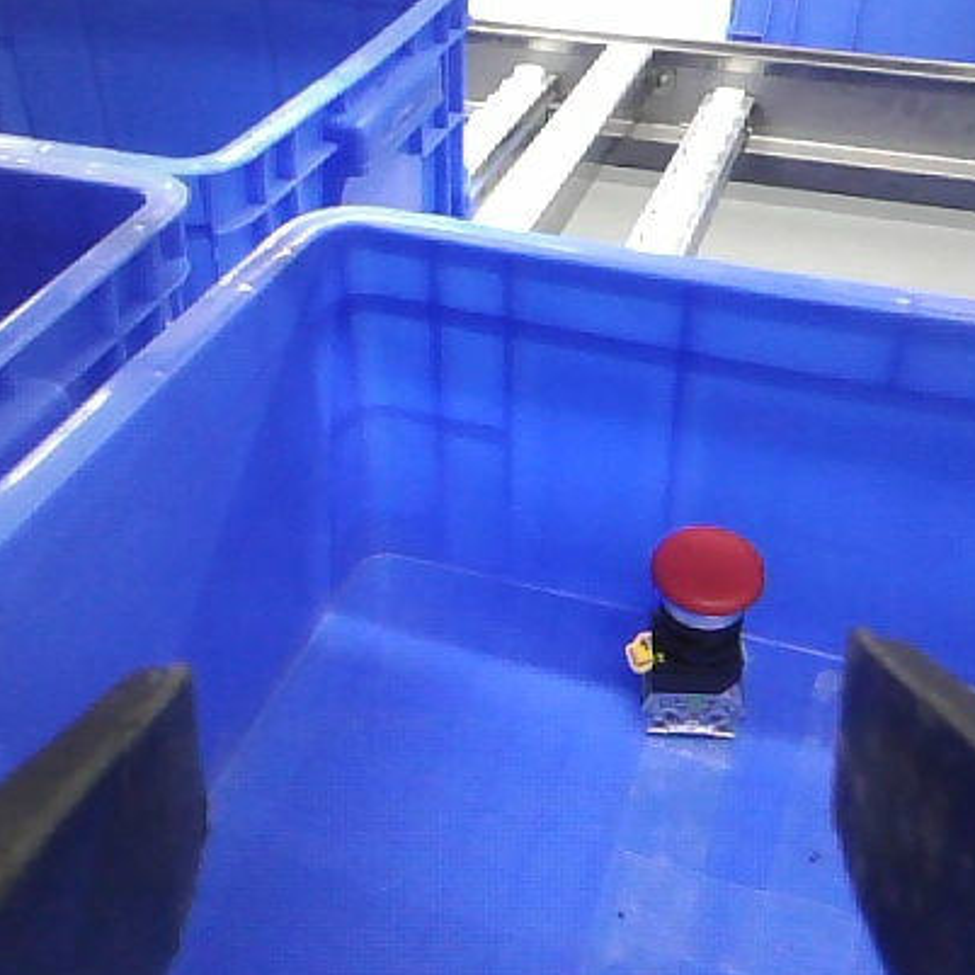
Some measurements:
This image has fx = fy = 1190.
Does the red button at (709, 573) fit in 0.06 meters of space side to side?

yes

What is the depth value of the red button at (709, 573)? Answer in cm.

around 38.8 centimeters

